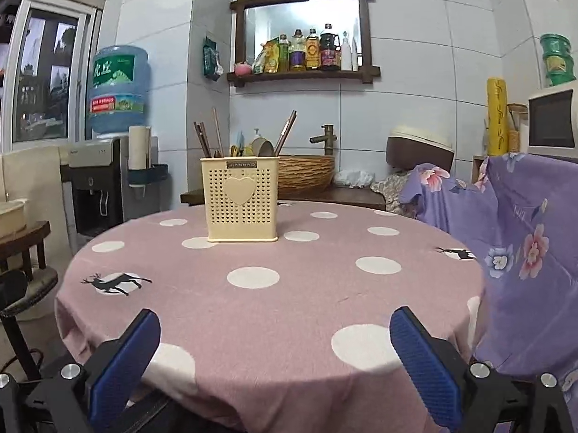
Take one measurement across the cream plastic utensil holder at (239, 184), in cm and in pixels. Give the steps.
Physical size ≈ 12.9 cm
Edges: (205, 199), (277, 199)
Size in the image = 277 - 205 = 72 px
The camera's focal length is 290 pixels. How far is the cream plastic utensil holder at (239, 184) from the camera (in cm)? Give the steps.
Distance = focal length · physical size / size in the image = 290 · 12.9 / 72 = 52.0 cm
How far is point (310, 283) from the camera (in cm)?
36.0
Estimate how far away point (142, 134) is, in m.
0.944
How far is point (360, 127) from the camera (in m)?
1.277
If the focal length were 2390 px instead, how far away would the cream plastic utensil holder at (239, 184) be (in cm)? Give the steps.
Distance = focal length · physical size / size in the image = 2390 · 12.9 / 72 = 428.2 cm
